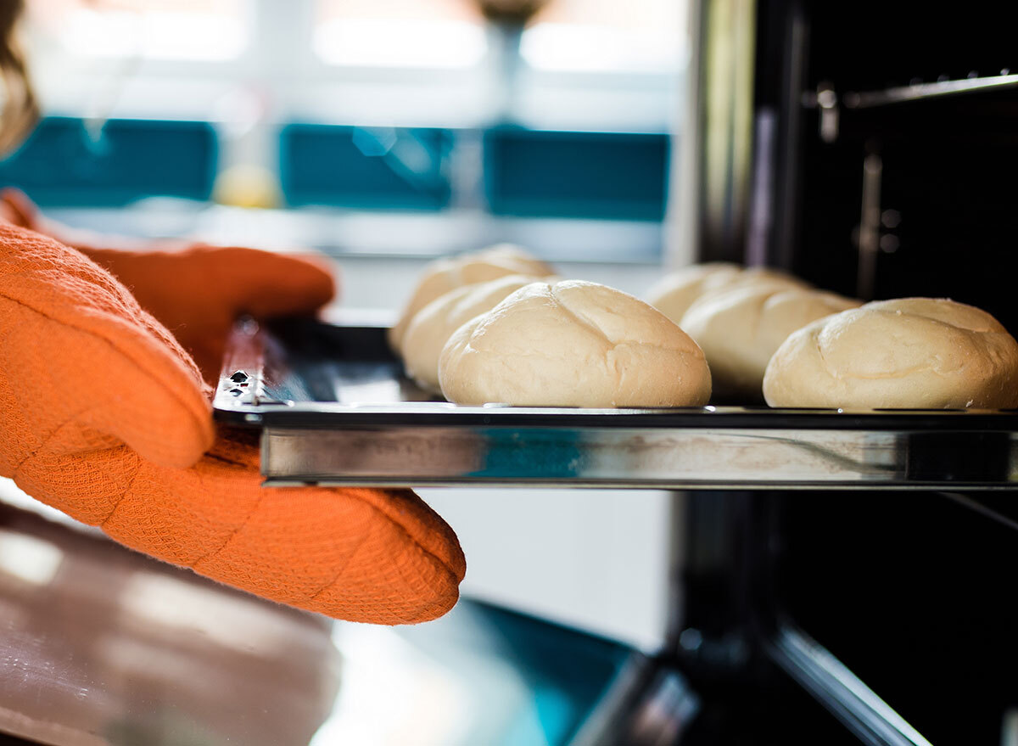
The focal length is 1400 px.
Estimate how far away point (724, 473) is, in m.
0.49
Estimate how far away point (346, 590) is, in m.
0.50
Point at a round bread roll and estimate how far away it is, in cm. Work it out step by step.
Position in the image: (573, 351)
Edge pixels: (443, 350), (701, 356)
Size in the image = √((701 − 443)² + (356 − 350)²) = 258 px
Actual size ≈ 9.5 cm
Depth = focal length × actual size ÷ size in the image = 1400 × 9.5 ÷ 258 = 51.6 cm
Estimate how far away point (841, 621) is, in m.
0.62
